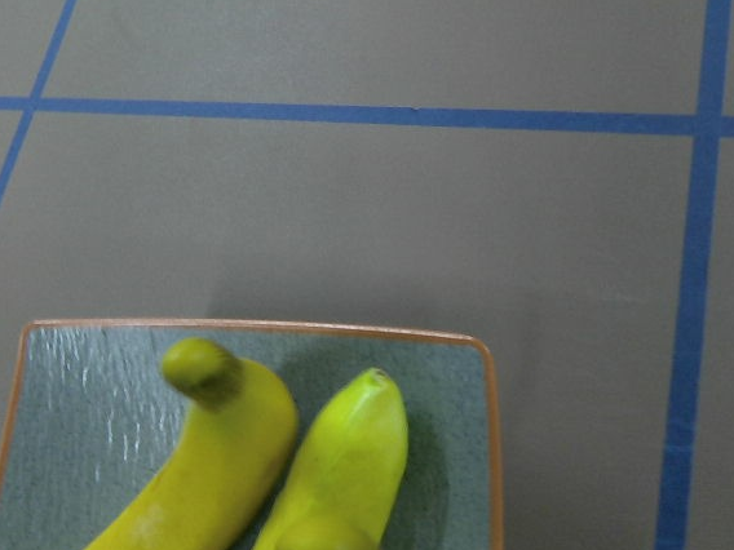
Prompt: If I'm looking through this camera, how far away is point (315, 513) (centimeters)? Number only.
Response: 18.7

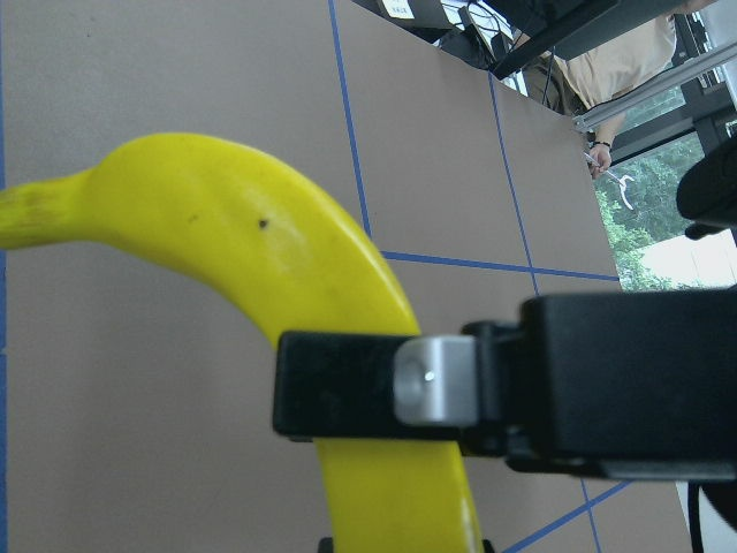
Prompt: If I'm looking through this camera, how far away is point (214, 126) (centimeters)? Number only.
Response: 55.9

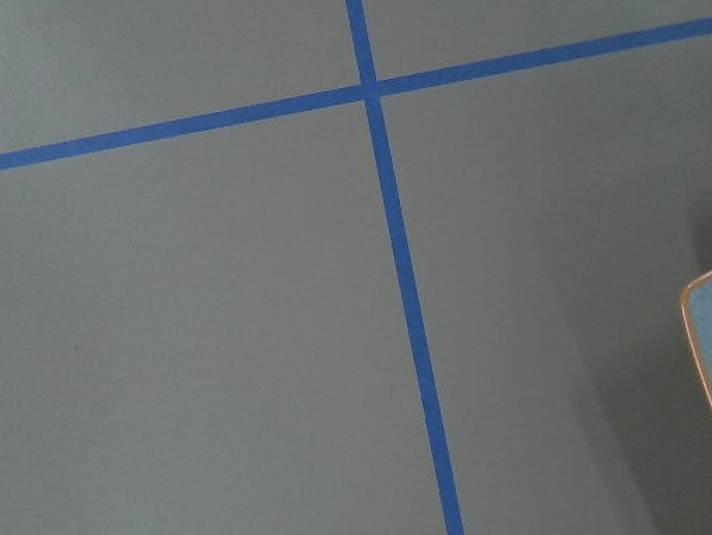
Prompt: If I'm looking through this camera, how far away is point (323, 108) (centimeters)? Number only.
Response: 40.3

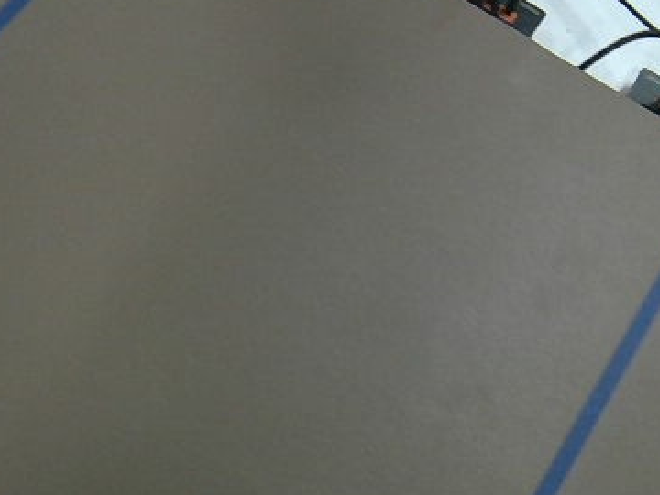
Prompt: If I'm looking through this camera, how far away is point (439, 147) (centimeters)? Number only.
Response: 49.6

